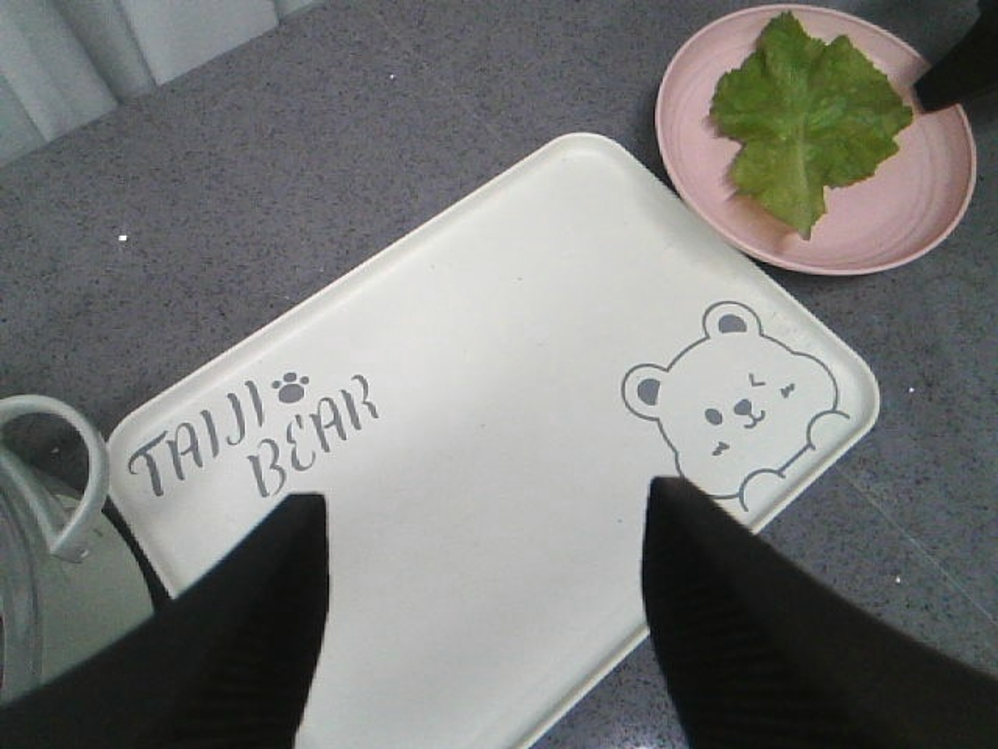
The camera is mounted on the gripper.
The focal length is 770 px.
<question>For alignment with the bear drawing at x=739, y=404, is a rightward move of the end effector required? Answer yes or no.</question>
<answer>yes</answer>
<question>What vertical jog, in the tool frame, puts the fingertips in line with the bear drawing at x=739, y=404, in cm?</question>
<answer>down 12.9 centimetres</answer>
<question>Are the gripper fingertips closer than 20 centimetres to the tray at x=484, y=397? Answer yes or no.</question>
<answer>no</answer>
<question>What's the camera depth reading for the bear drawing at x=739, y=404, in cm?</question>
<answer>about 45.0 centimetres</answer>
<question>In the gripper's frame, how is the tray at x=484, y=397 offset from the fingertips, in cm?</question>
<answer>right 0.6 centimetres; down 12.4 centimetres; forward 30.4 centimetres</answer>
